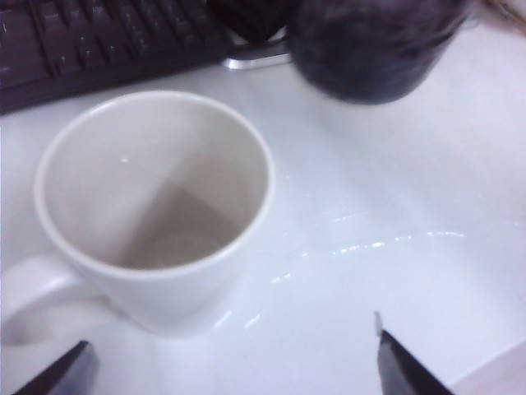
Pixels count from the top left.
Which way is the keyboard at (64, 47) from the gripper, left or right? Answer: left
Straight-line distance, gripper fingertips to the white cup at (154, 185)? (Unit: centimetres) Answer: 12.2
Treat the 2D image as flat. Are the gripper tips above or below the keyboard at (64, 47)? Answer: below
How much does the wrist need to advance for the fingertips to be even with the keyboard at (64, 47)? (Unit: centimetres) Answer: 26.0
